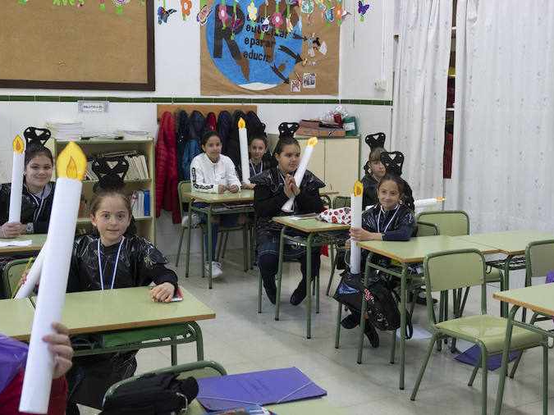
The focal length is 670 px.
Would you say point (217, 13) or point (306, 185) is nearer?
point (306, 185)

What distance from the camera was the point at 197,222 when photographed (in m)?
6.27

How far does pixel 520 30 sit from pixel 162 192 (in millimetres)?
3643

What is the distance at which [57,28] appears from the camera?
20.1 ft

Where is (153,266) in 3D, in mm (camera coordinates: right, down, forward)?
(-544, 258, 2962)

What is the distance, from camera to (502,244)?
4.12 meters

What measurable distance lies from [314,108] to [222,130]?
1244 millimetres

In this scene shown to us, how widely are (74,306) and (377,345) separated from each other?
226 centimetres

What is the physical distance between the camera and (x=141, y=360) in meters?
4.04

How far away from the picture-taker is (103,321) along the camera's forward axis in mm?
2423

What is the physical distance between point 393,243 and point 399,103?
3.44 m

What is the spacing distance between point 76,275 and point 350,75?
5.37 meters

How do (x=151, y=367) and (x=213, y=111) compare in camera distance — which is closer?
(x=151, y=367)

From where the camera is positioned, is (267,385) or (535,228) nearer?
(267,385)

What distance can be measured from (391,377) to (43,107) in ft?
13.5

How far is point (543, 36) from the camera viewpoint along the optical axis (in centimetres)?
542

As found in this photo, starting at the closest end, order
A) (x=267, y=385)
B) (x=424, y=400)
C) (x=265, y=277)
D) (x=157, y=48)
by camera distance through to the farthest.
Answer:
1. (x=267, y=385)
2. (x=424, y=400)
3. (x=265, y=277)
4. (x=157, y=48)

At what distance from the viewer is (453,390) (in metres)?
3.61

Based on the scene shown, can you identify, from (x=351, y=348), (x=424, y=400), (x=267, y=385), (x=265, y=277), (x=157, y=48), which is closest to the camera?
(x=267, y=385)

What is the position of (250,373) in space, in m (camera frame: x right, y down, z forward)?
(-0.08, 0.50, 2.00)

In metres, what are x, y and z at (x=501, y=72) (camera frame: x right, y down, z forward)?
(1.98, -1.19, 5.82)

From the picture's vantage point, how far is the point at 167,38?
671 cm

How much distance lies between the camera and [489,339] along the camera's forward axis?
3.13 metres
